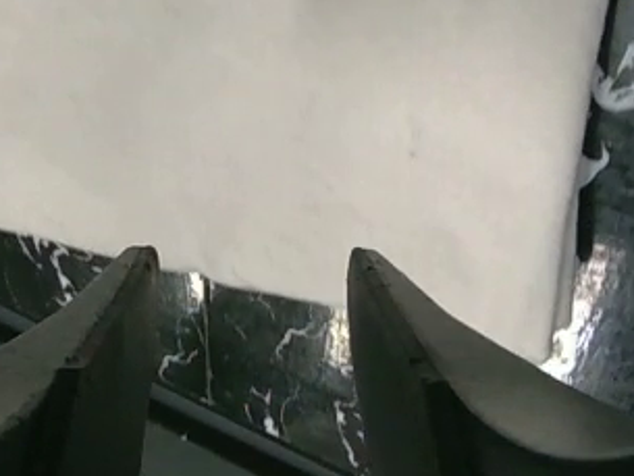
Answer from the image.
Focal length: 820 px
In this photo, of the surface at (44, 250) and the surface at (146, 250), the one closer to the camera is the surface at (146, 250).
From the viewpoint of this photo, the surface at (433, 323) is 108 millimeters away.
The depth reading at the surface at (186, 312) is 363 millimeters.
